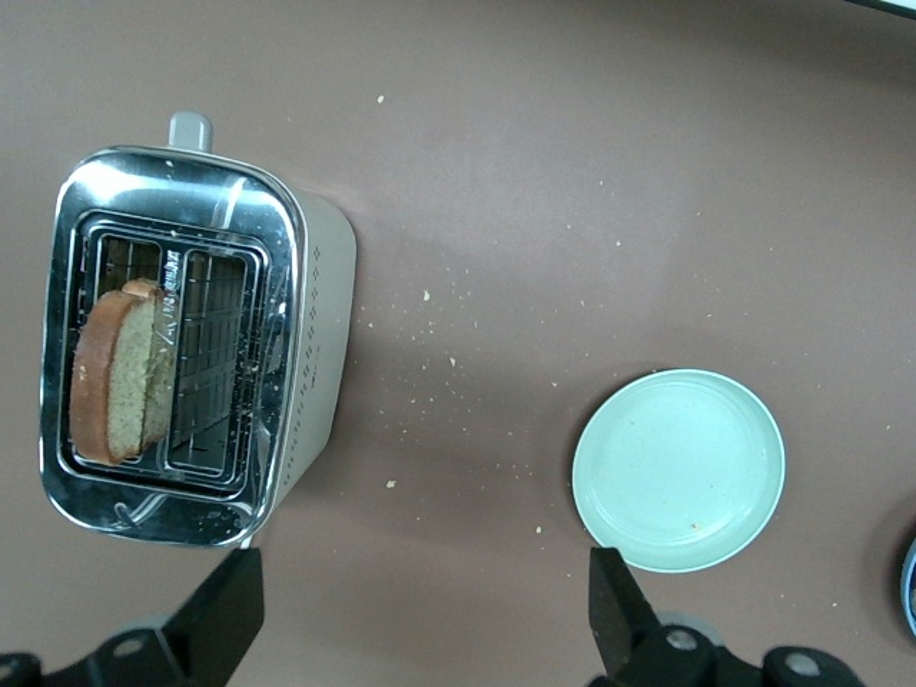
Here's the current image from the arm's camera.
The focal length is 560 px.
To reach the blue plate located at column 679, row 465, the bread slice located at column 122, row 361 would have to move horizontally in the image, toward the right.
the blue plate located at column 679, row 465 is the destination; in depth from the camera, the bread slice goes farther
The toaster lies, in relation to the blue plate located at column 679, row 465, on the left side of it in the image.
